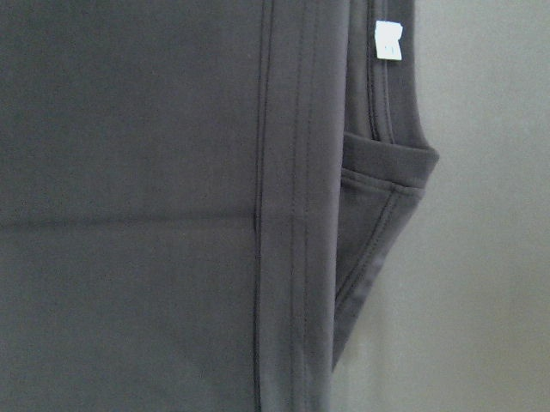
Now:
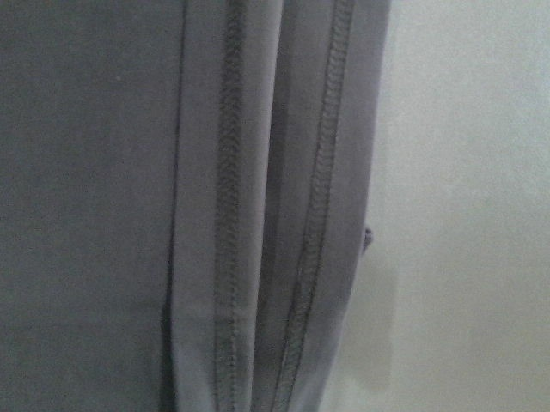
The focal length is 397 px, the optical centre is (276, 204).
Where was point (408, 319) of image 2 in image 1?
[472, 229]
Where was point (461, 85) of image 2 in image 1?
[491, 42]
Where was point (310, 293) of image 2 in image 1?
[387, 202]
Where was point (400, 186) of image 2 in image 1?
[451, 121]
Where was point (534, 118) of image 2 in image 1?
out of view
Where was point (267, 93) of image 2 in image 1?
[343, 58]
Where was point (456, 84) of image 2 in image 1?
[487, 41]
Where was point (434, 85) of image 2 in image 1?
[469, 43]
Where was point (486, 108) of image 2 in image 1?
[515, 57]
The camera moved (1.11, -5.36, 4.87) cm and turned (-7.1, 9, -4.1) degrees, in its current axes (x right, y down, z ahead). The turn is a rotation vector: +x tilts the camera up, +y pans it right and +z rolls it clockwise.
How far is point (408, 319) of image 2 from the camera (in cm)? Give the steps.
In image 1: (472, 229)
Lens distortion: small
Corrected for the turn = (472, 229) rotated by (7.1, -9, 4.1) degrees = (399, 191)
Parallax in y = 191 - 319 = -128 px
Pixels from centre = 191 - 204 = -13 px
Depth = (focal length · move down - pixels from centre · move ahead) / parallax = (397 · (-5.36) - (-13) · 4.87) / (-128) = (-2127.92 - (-63.31)) / (-128) = -2064.61 / (-128) = 16.1 cm
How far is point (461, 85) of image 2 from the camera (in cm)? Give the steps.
In image 1: (491, 42)
Lens distortion: small
Corrected for the turn = (491, 42) rotated by (7.1, -9, 4.1) degrees = (438, 9)
Parallax in y = 9 - 85 = -76 px
Pixels from centre = 9 - 204 = -195 px
Depth = (focal length · move down - pixels from centre · move ahead) / parallax = (397 · (-5.36) - (-195) · 4.87) / (-76) = (-2127.92 - (-949.65)) / (-76) = -1178.27 / (-76) = 15.5 cm
